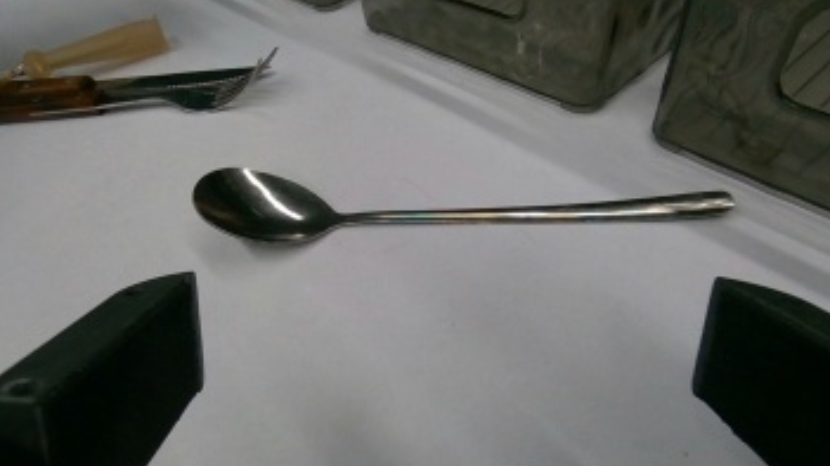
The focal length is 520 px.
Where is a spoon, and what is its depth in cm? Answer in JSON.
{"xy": [254, 204], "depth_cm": 18.4}
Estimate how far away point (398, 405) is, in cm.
14.0
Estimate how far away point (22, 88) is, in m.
0.278
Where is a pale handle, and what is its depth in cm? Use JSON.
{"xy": [131, 43], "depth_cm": 30.8}
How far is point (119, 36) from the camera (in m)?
0.308
